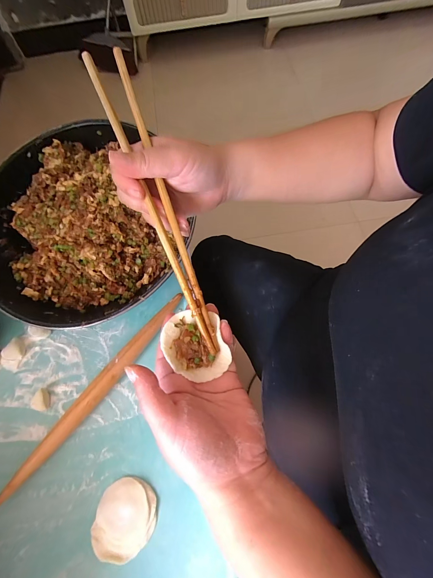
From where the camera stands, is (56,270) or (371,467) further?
(56,270)

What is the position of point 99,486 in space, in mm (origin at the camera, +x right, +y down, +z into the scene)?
(-144, 243, 320)

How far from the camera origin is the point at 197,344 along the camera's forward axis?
220 mm

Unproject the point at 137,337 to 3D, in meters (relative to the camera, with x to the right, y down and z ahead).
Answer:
(-0.110, 0.068, 0.363)

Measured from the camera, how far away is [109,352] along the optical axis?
380 millimetres

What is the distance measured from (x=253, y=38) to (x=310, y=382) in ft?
6.919

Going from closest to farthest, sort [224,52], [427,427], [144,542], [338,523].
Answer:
[427,427] < [338,523] < [144,542] < [224,52]

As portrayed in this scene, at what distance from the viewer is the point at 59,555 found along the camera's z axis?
29.8 cm

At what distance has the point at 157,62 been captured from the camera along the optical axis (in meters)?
1.680

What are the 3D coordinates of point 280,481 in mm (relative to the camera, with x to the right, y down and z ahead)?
(45, 135, 182)

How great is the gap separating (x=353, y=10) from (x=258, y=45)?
1.806 ft

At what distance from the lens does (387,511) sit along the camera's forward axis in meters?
0.145

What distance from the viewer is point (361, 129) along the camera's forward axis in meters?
0.281

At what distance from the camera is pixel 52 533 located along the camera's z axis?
30.6 cm

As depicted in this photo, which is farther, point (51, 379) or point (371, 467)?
point (51, 379)

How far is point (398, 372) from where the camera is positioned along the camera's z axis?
16.0 centimetres

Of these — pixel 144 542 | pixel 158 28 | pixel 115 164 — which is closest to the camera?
pixel 115 164

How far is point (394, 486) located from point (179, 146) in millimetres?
273

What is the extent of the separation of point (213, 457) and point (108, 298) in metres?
0.290

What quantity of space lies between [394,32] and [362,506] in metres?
2.457

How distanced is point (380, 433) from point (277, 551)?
3.76 inches

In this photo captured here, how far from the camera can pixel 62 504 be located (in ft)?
1.036

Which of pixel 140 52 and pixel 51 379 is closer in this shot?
pixel 51 379
